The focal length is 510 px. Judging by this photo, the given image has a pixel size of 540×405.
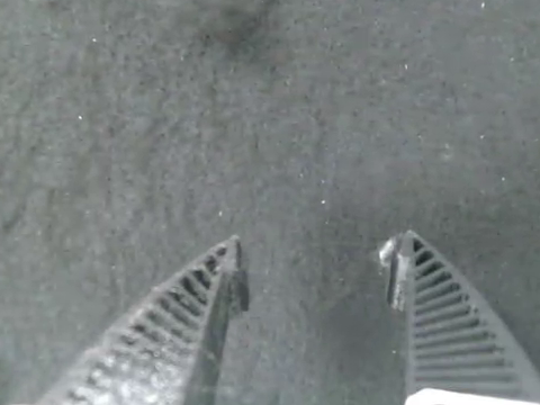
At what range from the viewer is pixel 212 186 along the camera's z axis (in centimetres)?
16.2

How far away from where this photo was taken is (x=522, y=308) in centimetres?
14.3

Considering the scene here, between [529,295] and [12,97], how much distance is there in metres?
0.177

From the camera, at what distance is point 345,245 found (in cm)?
15.3

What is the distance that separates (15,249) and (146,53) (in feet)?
0.251

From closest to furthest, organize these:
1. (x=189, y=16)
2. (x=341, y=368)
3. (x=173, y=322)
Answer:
(x=173, y=322) < (x=341, y=368) < (x=189, y=16)

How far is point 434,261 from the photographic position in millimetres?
116

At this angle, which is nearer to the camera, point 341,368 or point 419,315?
point 419,315

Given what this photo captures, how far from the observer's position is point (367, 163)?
157mm

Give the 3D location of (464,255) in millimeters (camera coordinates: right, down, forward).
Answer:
(57, 16, 148)

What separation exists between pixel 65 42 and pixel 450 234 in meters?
0.144

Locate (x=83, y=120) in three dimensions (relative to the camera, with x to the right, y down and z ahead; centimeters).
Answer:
(-6.2, -2.7, 17.3)

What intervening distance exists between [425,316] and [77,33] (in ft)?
0.493

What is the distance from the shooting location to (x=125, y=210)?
0.539ft

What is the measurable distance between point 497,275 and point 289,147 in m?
0.072

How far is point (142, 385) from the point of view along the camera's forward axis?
0.086m

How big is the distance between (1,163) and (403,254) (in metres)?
0.134

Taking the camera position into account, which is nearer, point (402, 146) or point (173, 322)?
point (173, 322)

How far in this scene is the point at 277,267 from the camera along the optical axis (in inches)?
6.09

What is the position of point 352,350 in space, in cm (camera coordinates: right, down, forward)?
(2.4, 4.3, 14.7)

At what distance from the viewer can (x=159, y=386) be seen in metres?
0.086

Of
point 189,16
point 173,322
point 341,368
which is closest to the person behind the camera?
point 173,322

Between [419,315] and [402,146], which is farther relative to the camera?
[402,146]
